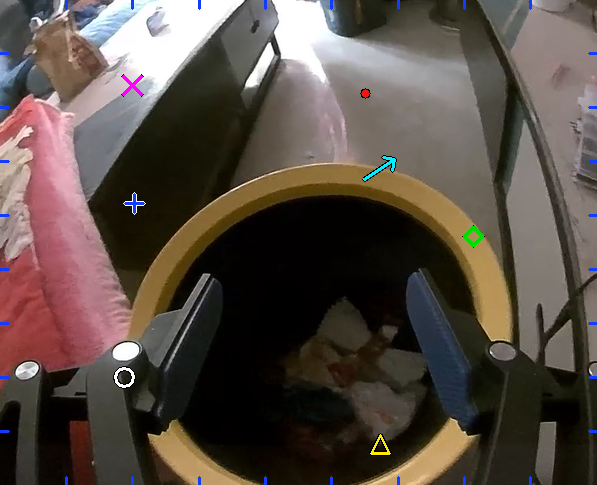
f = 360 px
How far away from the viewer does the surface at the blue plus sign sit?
~655 mm
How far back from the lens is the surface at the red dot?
~1191 mm
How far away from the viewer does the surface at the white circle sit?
~70 mm
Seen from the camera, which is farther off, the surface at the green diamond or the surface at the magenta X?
the surface at the magenta X
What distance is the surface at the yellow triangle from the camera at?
~323 mm
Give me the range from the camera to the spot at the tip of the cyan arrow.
~974 mm
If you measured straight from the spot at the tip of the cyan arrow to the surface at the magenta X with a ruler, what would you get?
~741 mm
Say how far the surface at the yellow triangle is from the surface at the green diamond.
~237 mm
